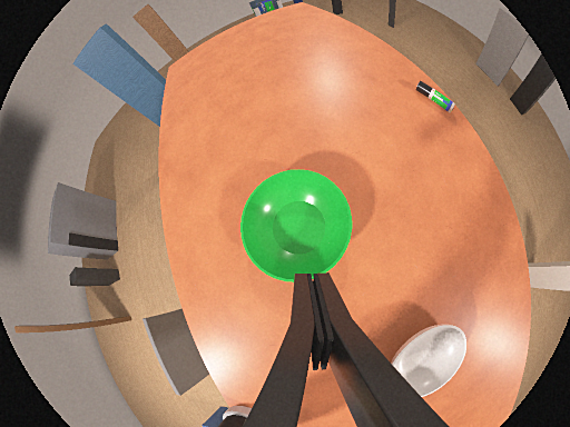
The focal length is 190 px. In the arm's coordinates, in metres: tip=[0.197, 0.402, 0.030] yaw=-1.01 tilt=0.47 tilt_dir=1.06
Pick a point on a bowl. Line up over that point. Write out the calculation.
Bowl: pixel (295, 225)
Going straight down, the gripper lands at: (324, 267)
Error right in the picture ≈ -0.035 m
Error up in the picture ≈ 0.048 m
Picture right, in the arm's axes = (cos(yaw), sin(yaw)) = (cos(-1.01), sin(-1.01)) = (0.532, -0.847)
Picture up, in the arm's axes = (-sin(yaw), cos(yaw)) = (0.847, 0.532)
Move = error right × picture right + error up × picture up = -0.035 × (0.532, -0.847) + 0.048 × (0.847, 0.532) = (0.022, 0.055) m
New position = tip + move = (0.197, 0.402) + (0.022, 0.055) = (0.219, 0.457) m
Distance to move = √(0.022² + 0.055²) = 0.059 m
Lined up to begin with (within 0.02 m)? 0.059 ≥ 0.02, so no
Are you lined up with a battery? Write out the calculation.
Battery: pixel (435, 96)
Going straight down, the gripper lands at: (324, 267)
Error right in the picture ≈ 0.204 m
Error up in the picture ≈ 0.242 m
Picture right, in the arm's axes = (cos(yaw), sin(yaw)) = (cos(-1.01), sin(-1.01)) = (0.532, -0.847)
Picture up, in the arm's axes = (-sin(yaw), cos(yaw)) = (0.847, 0.532)
Move = error right × picture right + error up × picture up = 0.204 × (0.532, -0.847) + 0.242 × (0.847, 0.532) = (0.314, -0.044) m
New position = tip + move = (0.197, 0.402) + (0.314, -0.044) = (0.511, 0.358) m
Distance to move = √(0.314² + (-0.044)²) = 0.317 m
Lined up (within 0.02 m)? 0.317 ≥ 0.02, so no
